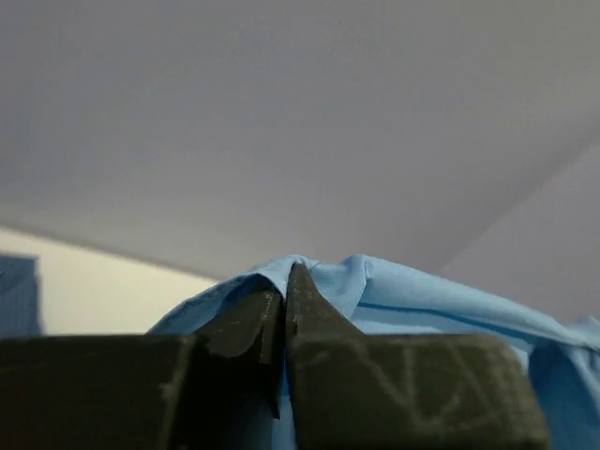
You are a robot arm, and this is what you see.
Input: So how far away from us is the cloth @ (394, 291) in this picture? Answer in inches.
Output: I'd estimate 7.7 in.
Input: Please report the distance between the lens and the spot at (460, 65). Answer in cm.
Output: Somewhere near 56.8 cm.
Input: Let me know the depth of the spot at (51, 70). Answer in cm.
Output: Close to 44.6 cm.
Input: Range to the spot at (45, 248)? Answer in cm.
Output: I'd estimate 62.1 cm.
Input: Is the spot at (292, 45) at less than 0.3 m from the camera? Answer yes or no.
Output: No
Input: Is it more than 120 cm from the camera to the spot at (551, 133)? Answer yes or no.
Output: No
